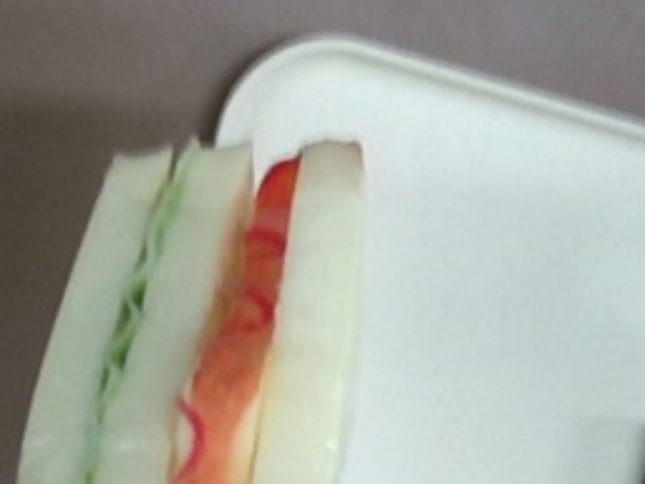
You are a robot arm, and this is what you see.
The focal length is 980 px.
Operator: Pixel (618,245) is how far from the camera?
Robot: 341 millimetres
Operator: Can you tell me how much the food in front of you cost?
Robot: No, I can't tell its price from a photo.
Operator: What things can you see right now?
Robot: I can see a layered sandwich with green and red fillings, and a white tray with a raised rim.
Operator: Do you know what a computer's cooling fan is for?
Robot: It moves air over the hot parts so that they don't overheat.
Operator: From this vantage point, how far off is pixel (207,200)?
Robot: 162 millimetres
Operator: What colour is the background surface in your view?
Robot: Dull greyish brown.
Operator: What is the distance between the camera and pixel (613,339)?
Robot: 350 millimetres
